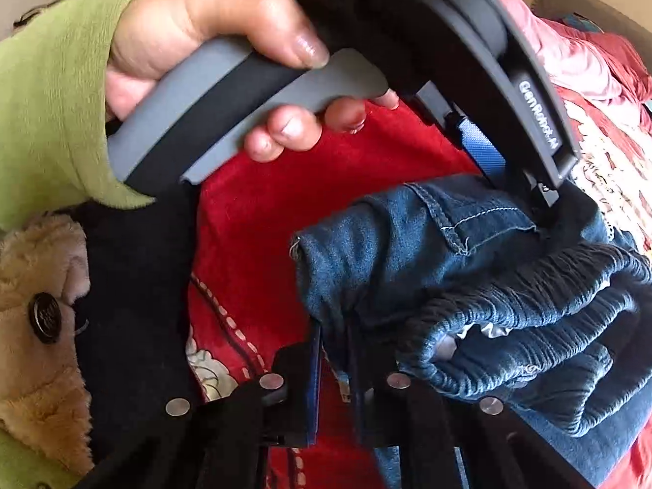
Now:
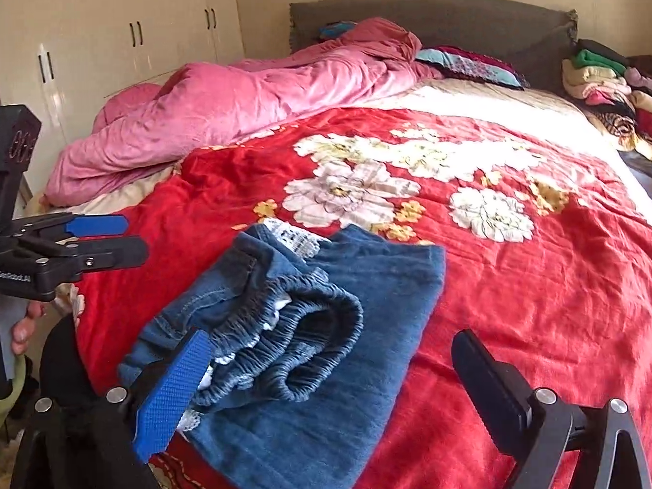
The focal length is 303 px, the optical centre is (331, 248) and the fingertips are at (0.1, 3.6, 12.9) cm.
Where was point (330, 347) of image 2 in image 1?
[623, 373]
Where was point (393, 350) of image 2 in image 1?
[643, 413]
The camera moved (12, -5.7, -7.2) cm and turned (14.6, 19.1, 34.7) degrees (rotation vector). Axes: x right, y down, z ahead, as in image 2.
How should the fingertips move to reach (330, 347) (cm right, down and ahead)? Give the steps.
Same point in image 1: (623, 373)
Lens distortion: too large to triangulate
Depth ≈ 18.5 cm
Right of the camera ≈ 0.0 cm
Down from the camera ≈ 6.3 cm
From the fingertips = (right, down, depth) − fingertips = (0.0, 6.3, 18.5) − (0.1, 3.6, 12.9) = (-0.1, 2.7, 5.6) cm
Is that point where the fingertips would close? no
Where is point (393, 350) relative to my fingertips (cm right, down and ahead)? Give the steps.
Same point in image 1: (643, 413)
Lens distortion: too large to triangulate
Depth ≈ 18.8 cm
Right of the camera ≈ 4.1 cm
Down from the camera ≈ 6.7 cm
From the fingertips = (right, down, depth) − fingertips = (4.1, 6.7, 18.8) − (0.1, 3.6, 12.9) = (4.0, 3.1, 5.9) cm
Is that point where the fingertips would close? no
